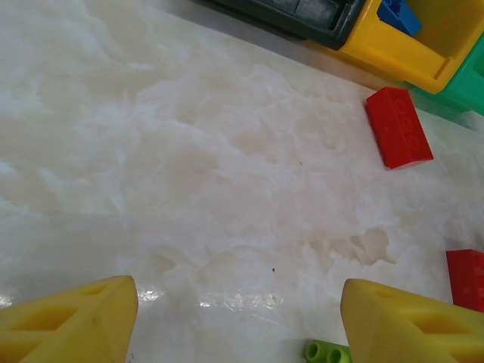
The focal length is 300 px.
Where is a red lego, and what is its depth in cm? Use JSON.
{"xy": [402, 143], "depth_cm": 22.7}
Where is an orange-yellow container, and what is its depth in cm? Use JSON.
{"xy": [426, 60], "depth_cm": 24.4}
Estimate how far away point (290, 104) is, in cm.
21.4
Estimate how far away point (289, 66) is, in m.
0.225
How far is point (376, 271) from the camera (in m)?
0.205
